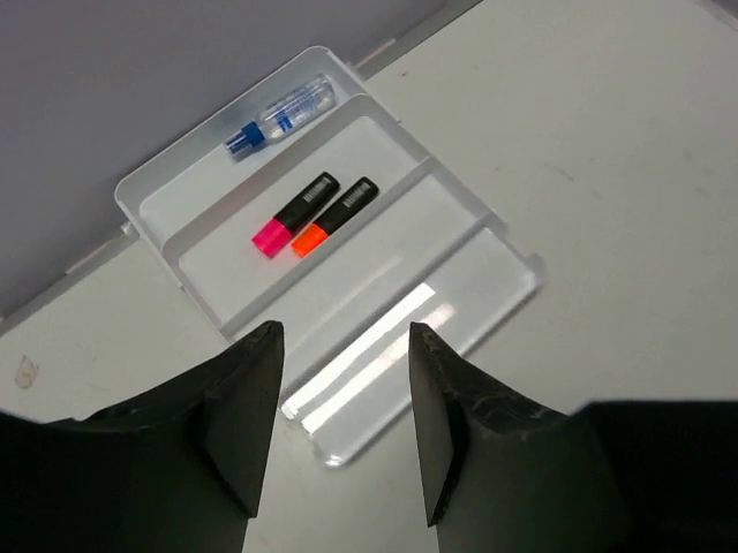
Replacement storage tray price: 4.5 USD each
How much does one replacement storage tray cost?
4.5 USD
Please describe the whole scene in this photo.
A white tray with several compartments sits on a pale surface beside a grey panel, holding a small clear spray bottle and two highlighters. Two dark gripper fingers reach in from the bottom of the picture.
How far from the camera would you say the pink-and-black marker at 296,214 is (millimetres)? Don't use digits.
Four hundred fifty-two millimetres.
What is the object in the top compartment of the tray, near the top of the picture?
It is a small clear plastic bottle with a blue top.
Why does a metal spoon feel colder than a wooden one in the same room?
Metal conducts heat away from your hand faster than wood does.
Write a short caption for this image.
A robot gripper hovers near a divided white tray of small items.
